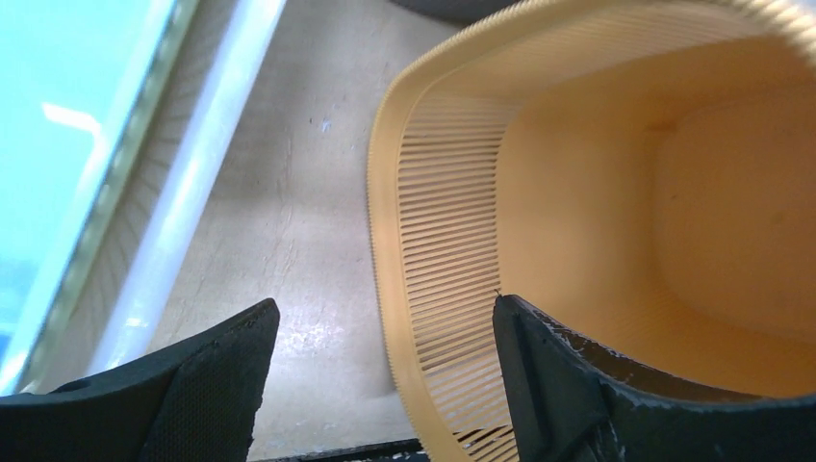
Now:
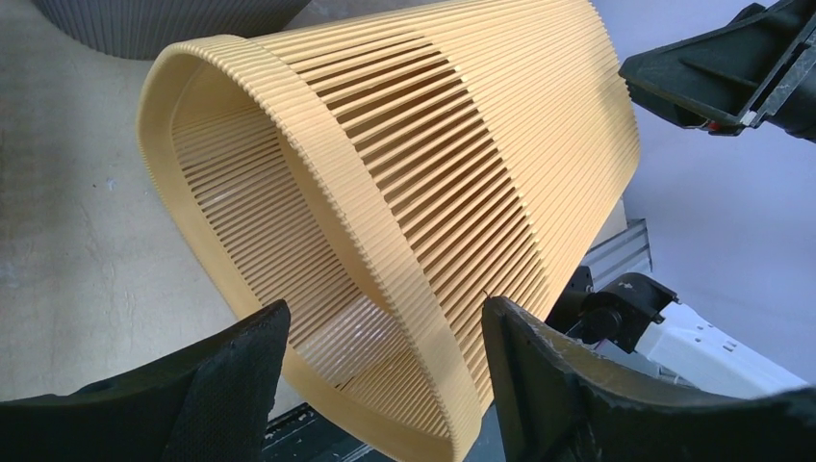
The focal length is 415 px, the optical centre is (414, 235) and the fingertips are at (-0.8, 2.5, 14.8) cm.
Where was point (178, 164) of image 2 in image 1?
[404, 129]
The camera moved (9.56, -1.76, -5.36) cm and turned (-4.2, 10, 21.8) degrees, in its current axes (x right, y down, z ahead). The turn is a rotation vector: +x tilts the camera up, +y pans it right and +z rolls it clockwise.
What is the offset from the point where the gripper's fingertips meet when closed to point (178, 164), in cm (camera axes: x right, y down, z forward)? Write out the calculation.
Match in image 1: (404, 129)
Lens distortion: small
With the camera's turn undone = (404, 129) rotated by (4.2, -10, -21.8) degrees = (284, 119)
Disparity in x = 284 - 178 = 106 px
Pixels from centre = 284 - 414 = -130 px
Depth = (focal length * move right - pixels from centre * move ahead) / disparity = (415 * 9.56 - (-130) * (-5.36)) / 106 = (3967.4 - 696.8) / 106 = 3270.6 / 106 = 30.9 cm
Right of the camera ≈ -17.8 cm
Down from the camera ≈ -5.3 cm
Offset = (right, down, depth) - fingertips = (-17.8, -5.3, 30.9) - (-0.8, 2.5, 14.8) = (-17.0, -7.8, 16.1) cm
Would the fingertips close on that exact spot? no
